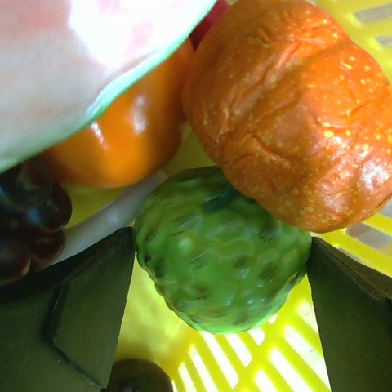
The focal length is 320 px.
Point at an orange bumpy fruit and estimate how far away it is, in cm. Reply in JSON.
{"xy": [299, 114], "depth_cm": 7.4}
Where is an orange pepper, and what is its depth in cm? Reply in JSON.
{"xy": [120, 135], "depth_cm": 10.4}
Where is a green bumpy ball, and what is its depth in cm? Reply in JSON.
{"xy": [217, 254], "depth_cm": 10.9}
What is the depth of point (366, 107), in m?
0.077
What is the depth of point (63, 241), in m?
0.126
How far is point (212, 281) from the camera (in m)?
0.110
